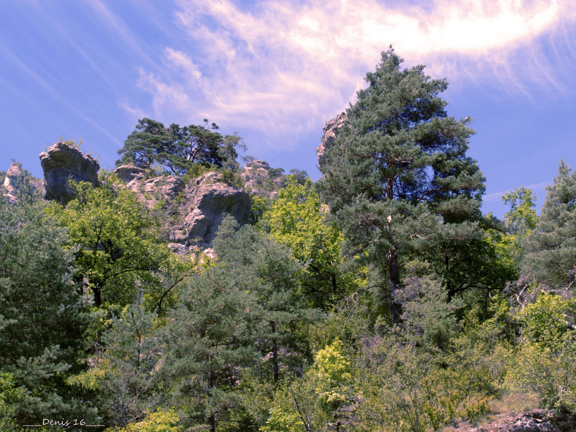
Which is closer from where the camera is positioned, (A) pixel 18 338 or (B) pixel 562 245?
(A) pixel 18 338

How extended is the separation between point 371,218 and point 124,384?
1217cm

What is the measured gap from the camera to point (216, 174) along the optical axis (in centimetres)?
4165

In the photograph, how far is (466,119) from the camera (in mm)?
20027

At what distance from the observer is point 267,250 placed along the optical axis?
1934 centimetres

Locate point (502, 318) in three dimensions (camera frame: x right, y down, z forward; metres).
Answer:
(9.89, 4.76, 18.91)

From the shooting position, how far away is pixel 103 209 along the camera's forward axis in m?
23.7

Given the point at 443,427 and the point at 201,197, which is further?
the point at 201,197

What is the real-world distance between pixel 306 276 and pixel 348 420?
9812 millimetres

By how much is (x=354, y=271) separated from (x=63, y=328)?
14704mm

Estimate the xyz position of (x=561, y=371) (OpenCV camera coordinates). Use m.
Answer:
(8.91, 5.07, 13.36)

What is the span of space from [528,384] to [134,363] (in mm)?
13430

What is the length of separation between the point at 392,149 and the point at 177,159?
3715 centimetres

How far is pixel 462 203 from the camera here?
18921mm

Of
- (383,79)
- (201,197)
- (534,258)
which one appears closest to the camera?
(534,258)

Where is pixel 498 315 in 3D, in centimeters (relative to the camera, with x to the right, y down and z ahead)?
(899, 428, 1752)

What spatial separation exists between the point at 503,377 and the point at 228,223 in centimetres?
2240

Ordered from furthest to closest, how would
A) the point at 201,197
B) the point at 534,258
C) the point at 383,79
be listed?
1. the point at 201,197
2. the point at 383,79
3. the point at 534,258

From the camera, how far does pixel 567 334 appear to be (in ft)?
46.3

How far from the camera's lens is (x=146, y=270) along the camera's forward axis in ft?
79.3

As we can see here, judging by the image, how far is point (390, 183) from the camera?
841 inches

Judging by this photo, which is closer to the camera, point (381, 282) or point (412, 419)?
point (412, 419)

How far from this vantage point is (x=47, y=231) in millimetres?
15183
